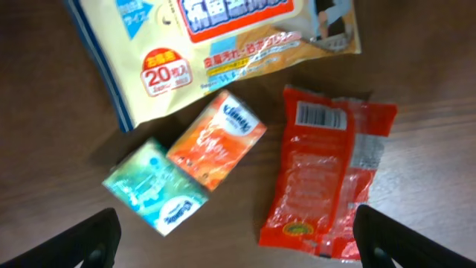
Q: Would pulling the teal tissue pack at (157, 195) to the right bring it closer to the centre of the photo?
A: Yes
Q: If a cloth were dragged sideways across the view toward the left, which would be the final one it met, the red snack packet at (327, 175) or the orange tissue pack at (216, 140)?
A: The orange tissue pack
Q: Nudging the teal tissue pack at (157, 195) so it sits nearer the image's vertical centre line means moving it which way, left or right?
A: Right
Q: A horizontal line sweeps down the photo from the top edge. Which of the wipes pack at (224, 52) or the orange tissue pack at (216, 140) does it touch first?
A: The wipes pack
